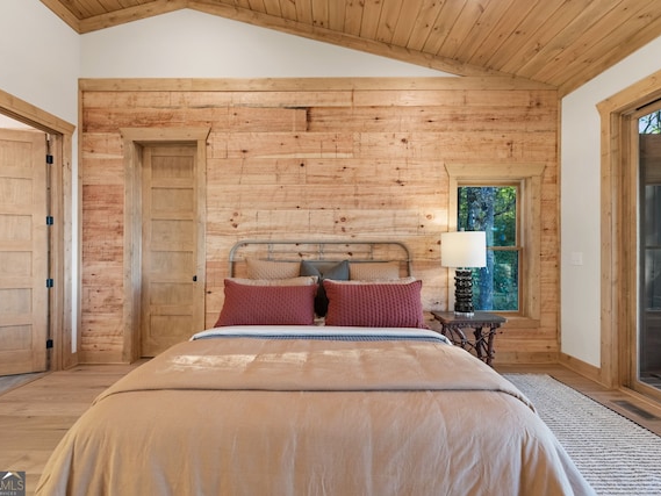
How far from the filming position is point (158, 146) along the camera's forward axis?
3.70m

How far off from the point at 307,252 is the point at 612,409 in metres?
2.71

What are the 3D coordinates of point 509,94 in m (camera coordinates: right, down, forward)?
(1.80, -1.54, 3.59)

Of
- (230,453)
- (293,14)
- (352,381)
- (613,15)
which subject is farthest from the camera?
(293,14)

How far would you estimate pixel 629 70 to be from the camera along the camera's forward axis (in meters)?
2.88

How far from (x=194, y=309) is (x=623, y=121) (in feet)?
13.8

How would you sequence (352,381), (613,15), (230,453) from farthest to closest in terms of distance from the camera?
(613,15) → (352,381) → (230,453)

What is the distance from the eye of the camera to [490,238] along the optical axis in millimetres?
3728

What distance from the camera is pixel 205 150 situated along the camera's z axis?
350cm

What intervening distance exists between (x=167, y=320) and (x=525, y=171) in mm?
3997

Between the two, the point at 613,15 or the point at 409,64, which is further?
the point at 409,64

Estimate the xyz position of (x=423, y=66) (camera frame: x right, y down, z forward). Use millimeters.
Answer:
(928, -1817, 3555)

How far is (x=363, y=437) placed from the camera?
1.19 metres

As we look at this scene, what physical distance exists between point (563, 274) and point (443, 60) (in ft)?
8.01

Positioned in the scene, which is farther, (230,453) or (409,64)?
(409,64)

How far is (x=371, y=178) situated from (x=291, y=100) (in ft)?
3.68

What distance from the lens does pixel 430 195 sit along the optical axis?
357 centimetres

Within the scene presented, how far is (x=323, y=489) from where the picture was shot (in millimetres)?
1149

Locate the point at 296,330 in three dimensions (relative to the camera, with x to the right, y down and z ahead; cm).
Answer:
(-22, 53, 227)

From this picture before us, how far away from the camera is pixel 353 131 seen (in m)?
3.55

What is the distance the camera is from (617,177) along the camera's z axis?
303cm

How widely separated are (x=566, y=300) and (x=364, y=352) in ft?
8.97

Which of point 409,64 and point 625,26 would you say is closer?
point 625,26
